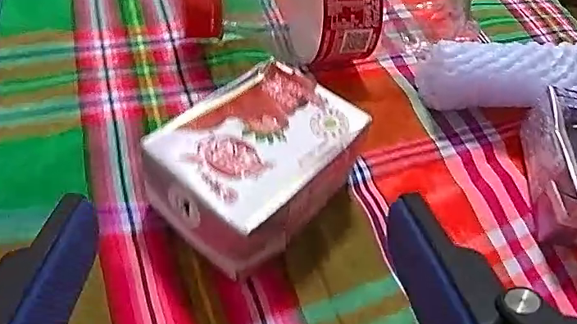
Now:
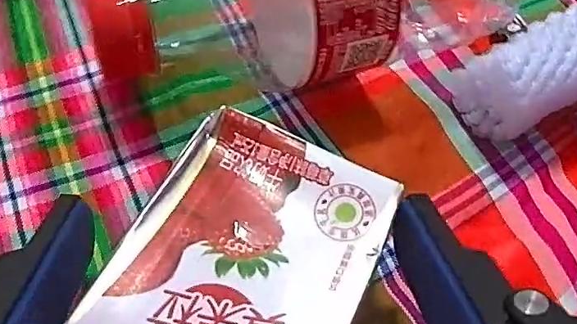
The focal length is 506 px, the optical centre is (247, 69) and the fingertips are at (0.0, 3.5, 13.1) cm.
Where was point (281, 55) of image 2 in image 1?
[301, 39]
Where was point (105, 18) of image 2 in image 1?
out of view
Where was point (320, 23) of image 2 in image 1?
[326, 14]
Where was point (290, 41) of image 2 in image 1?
[307, 28]
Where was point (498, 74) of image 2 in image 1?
[439, 57]
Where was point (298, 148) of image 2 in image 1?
[310, 85]
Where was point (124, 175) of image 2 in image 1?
[188, 99]
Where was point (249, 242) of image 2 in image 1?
[266, 124]
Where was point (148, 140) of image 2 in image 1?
[207, 82]
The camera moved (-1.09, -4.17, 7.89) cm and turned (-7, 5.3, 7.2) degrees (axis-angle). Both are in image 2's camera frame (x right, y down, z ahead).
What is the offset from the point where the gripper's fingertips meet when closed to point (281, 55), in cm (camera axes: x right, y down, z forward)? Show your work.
Match in image 1: (301, 39)
Lens distortion: small
Without the rotation = (301, 39) rotated by (7, -5.3, -7.2) degrees = (246, -27)
Parallax in y = -27 - 55 = -82 px
Pixels from centre = -27 - 69 = -96 px
Depth = (focal length · move down - pixels from centre · move ahead) / parallax = (506 · (-4.17) - (-96) · 7.89) / (-82) = (-2110.02 - (-757.44)) / (-82) = -1352.58 / (-82) = 16.5 cm
Right of the camera = (x - centre x) · depth / focal length = (281 - 247) · 16.5 / 506 = 1.1 cm
Down from the camera = (y - centre y) · depth / focal length = (55 - 69) · 16.5 / 506 = -0.5 cm
From the fingertips = (right, down, depth) - fingertips = (1.1, -0.5, 16.5) - (0.0, 3.5, 13.1) = (1.1, -4.0, 3.4) cm
Between the fingers? no
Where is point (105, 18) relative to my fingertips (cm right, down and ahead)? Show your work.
Match in image 1: out of view, so can't triangulate
Estimated depth ≈ 14.2 cm
Right of the camera = (x - centre x) · depth / focal length = (105 - 247) · 14.2 / 506 = -4.0 cm
Down from the camera = (y - centre y) · depth / focal length = (18 - 69) · 14.2 / 506 = -1.4 cm
From the fingertips = (right, down, depth) - fingertips = (-4.0, -1.4, 14.2) - (0.0, 3.5, 13.1) = (-4.0, -4.9, 1.1) cm
Between the fingers? no
